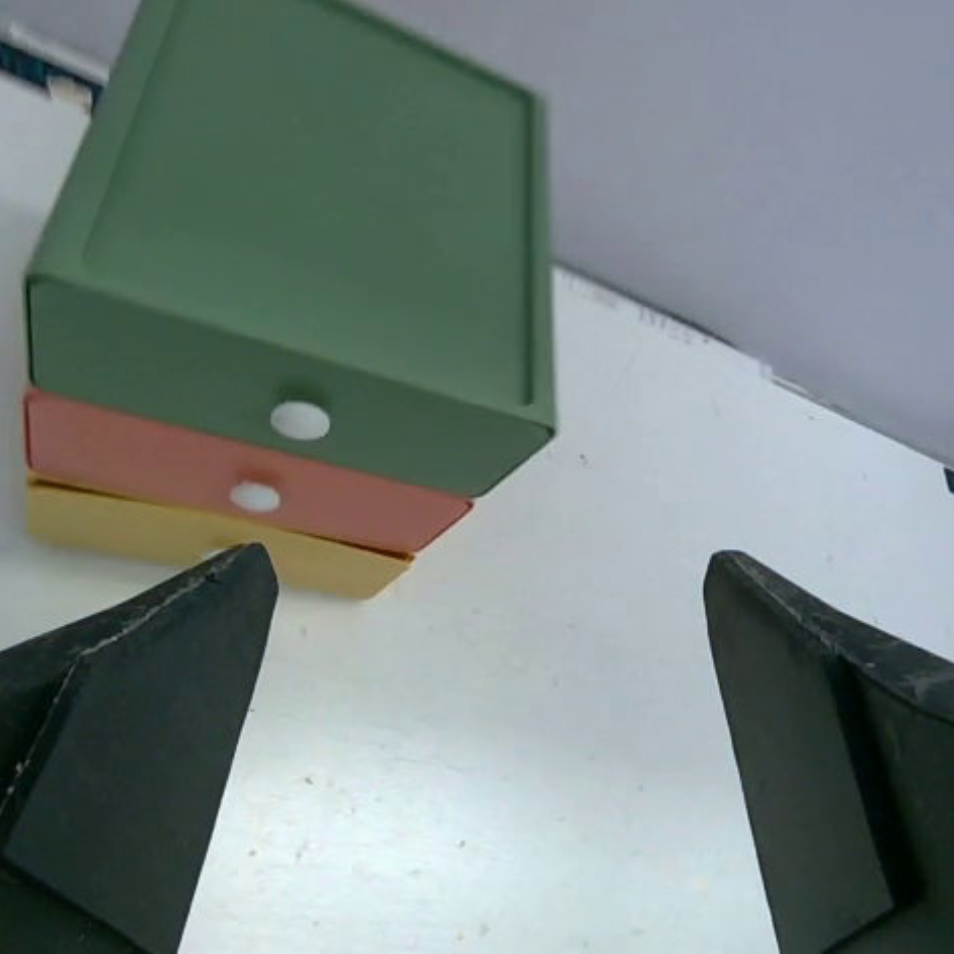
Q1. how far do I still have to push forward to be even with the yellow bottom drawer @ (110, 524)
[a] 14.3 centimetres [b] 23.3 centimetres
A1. a

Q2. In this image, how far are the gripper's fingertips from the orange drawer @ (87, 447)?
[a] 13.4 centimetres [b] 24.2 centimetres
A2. b

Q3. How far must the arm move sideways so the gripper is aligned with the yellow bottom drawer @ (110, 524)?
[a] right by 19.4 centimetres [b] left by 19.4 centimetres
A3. b

